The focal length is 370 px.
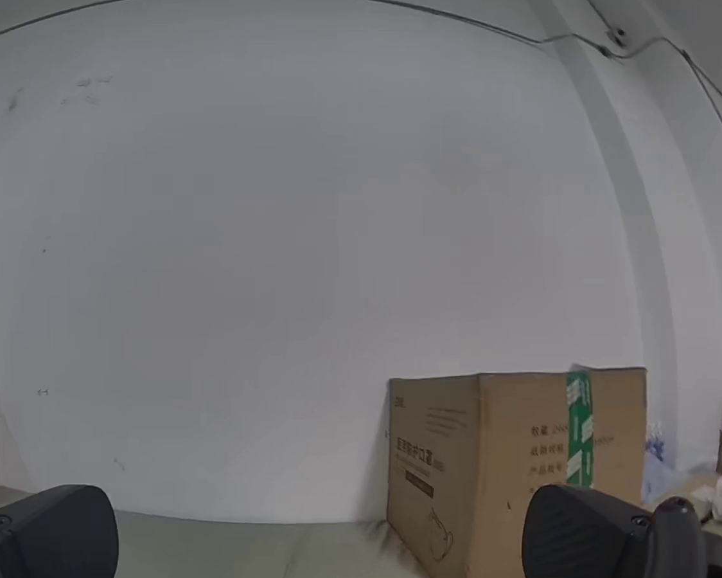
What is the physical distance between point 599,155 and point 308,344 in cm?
205.8

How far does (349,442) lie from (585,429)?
75.1 cm

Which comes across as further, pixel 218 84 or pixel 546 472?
pixel 218 84

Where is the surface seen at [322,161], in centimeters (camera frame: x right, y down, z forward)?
(-14.4, -51.5, 140.7)

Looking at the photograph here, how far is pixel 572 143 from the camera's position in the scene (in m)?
1.828

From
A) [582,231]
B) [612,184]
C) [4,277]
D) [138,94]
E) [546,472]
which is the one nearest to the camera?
[546,472]

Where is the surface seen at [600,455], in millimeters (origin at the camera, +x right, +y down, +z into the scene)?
(562, 361, 669)

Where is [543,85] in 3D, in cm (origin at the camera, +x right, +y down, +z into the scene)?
(117.7, -129.1, 192.9)

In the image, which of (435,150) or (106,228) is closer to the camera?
(106,228)

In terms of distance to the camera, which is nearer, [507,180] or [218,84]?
[218,84]

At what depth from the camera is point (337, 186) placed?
1.391 metres

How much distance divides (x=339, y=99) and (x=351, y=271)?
81.8 cm

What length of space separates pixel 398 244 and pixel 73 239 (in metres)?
1.267

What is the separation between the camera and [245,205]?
4.226 feet

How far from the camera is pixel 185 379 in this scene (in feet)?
3.552

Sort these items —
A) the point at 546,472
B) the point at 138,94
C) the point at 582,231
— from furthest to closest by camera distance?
the point at 582,231, the point at 138,94, the point at 546,472

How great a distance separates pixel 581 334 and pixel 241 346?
57.64 inches

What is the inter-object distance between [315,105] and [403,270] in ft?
2.720

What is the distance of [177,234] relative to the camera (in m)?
1.202

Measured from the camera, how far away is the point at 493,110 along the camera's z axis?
5.648ft

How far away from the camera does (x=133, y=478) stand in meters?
0.945

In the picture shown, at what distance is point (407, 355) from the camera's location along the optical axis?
4.193ft

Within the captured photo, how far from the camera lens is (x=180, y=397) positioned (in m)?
1.063
